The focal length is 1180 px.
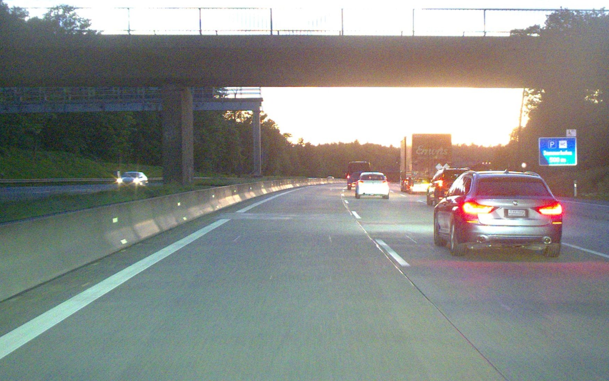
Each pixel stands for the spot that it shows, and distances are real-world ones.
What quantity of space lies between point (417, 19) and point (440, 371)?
3590 cm

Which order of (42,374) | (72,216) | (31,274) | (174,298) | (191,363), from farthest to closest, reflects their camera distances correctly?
(72,216)
(31,274)
(174,298)
(191,363)
(42,374)

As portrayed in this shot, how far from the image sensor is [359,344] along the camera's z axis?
993cm

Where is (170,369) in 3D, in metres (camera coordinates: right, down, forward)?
(-0.98, 1.30, 8.68)

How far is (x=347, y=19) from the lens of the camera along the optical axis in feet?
144

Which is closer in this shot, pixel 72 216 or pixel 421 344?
pixel 421 344

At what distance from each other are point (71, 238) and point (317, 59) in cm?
2876

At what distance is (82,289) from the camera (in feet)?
46.3

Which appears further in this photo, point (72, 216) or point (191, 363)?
point (72, 216)

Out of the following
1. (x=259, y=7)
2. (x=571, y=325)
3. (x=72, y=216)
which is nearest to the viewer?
(x=571, y=325)

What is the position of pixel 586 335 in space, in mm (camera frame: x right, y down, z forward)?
(2508, 1281, 10518)

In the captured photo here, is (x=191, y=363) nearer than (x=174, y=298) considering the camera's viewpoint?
Yes

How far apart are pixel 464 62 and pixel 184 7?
10763 millimetres

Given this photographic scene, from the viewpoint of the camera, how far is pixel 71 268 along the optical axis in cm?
1625

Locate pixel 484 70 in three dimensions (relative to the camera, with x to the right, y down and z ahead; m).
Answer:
(6.85, -4.56, 44.99)

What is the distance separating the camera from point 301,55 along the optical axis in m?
45.1

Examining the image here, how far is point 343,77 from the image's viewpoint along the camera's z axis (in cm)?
4644

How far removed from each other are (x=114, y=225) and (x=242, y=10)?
2400 centimetres

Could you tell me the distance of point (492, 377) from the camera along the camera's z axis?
8540 mm

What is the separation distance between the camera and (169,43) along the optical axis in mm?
43746

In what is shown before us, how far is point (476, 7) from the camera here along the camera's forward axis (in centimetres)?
4362

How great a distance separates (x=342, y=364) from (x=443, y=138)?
6664cm

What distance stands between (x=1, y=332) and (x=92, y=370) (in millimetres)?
2121
